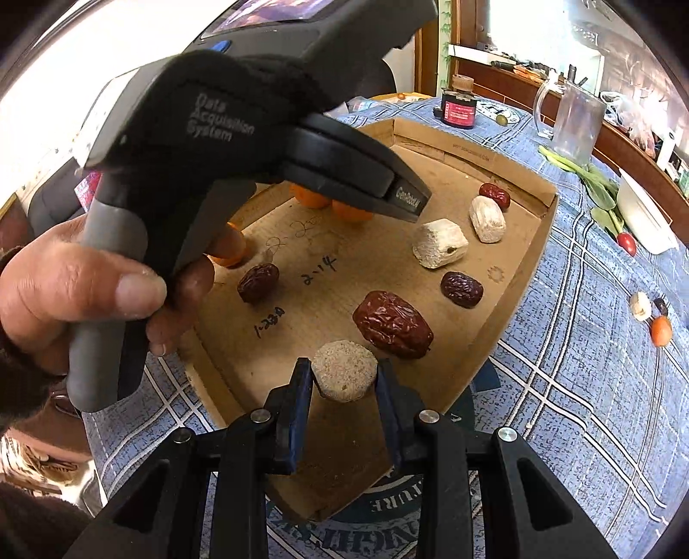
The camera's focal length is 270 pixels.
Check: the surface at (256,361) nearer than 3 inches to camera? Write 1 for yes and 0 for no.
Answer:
0
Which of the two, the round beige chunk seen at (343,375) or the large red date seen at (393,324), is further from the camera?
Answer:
large red date
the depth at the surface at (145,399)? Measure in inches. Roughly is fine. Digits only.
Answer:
5
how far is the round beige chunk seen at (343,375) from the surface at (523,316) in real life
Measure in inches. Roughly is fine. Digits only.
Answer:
5
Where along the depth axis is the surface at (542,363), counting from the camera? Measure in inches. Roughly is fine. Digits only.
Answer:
5
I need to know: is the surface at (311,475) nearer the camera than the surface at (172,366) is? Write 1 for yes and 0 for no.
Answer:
1
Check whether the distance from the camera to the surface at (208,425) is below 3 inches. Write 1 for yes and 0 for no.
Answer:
0
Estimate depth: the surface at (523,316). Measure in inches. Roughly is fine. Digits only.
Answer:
6
